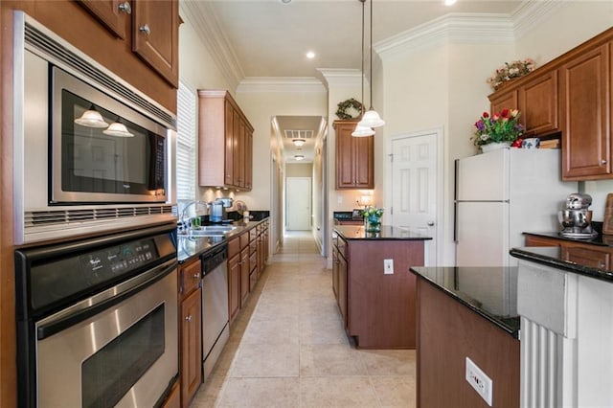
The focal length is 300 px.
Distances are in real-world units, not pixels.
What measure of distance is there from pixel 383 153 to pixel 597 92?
7.63 feet

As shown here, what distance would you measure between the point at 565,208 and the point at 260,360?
3043mm

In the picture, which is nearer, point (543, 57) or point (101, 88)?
point (101, 88)

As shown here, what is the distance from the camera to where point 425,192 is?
3.99 m

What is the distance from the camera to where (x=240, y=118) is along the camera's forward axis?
4.58 m

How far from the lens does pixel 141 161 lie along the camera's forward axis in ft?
3.83

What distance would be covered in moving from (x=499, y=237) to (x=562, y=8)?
2.42 meters

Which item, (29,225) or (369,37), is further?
(369,37)

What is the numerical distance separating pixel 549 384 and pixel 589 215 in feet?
9.05

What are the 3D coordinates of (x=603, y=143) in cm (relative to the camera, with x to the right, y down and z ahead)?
(234, -48, 239)

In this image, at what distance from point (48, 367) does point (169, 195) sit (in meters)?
0.79

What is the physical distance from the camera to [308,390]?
1951 millimetres

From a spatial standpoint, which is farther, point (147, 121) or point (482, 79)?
point (482, 79)

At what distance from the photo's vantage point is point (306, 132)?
25.5 ft

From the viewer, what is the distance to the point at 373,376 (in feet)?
6.88

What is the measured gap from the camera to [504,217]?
9.42 feet

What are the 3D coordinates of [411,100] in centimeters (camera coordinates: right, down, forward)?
(143, -142, 414)

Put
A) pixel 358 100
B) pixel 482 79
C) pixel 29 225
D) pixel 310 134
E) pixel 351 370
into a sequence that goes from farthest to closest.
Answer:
1. pixel 310 134
2. pixel 358 100
3. pixel 482 79
4. pixel 351 370
5. pixel 29 225

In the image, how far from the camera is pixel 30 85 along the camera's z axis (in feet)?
2.19

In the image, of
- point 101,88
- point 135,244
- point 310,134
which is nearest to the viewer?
point 101,88

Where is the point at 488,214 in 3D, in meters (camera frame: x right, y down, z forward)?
(1.84, 0.10, 3.06)

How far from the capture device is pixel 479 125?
3.31m

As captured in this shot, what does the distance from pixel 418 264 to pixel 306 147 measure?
797 centimetres
